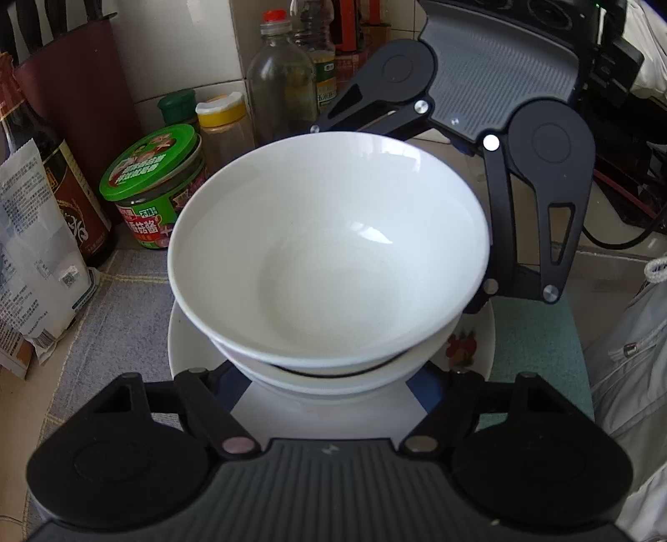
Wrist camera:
Prompt: how far behind the spot at x=293, y=518, depth-wise, is the spot at x=75, y=401, in inches?
Response: About 5.1 inches.

Prompt: Estimate how far the spot at x=75, y=401 lies from the spot at x=496, y=355 in the physical scene. (in inches)
Response: Straight line: 12.4 inches.

Prompt: Depth ordering question: the spot at x=242, y=199 in front of the spot at x=171, y=339 relative to the camera? Reply YES or NO.
Response: YES

Prompt: Give me the depth of the spot at x=496, y=355. (in inches)
Response: About 7.2 inches.

Prompt: Tell me the distance from the viewpoint to the spot at x=182, y=69. (in inches)
Response: Its depth is about 9.8 inches.

